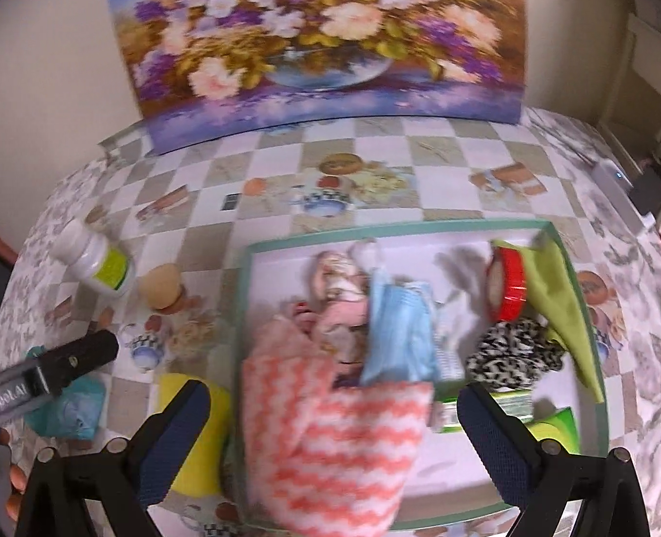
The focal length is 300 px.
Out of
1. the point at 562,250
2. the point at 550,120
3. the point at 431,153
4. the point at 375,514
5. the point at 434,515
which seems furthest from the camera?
the point at 550,120

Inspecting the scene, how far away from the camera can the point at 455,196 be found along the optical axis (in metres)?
0.286

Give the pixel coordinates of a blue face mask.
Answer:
(398, 336)

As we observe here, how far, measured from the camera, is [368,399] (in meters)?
0.164

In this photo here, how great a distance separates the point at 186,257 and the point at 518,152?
426 millimetres

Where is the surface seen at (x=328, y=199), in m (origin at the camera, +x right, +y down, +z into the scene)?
(-0.002, -0.072, 0.306)

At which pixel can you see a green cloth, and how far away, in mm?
(562,302), 174 mm

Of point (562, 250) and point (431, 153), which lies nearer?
point (562, 250)

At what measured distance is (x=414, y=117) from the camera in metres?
0.362

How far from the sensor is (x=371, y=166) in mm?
321

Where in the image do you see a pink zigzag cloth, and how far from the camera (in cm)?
(330,442), 15.1 cm

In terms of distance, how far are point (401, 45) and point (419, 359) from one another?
0.368m

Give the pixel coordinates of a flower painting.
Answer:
[320, 36]

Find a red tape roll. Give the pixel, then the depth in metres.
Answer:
[507, 288], 0.181 metres

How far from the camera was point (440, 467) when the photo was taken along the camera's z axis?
6.68 inches

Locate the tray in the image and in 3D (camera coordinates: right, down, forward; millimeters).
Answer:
[242,341], at (-70, 57, 225)

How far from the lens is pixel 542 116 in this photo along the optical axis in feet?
1.164

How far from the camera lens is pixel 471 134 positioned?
33.4 centimetres

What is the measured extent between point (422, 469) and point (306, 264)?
0.197m

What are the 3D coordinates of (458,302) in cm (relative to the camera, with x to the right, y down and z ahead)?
(9.4, 2.4, 20.3)

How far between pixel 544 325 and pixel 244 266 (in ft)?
0.810

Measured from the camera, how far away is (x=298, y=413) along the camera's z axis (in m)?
0.158
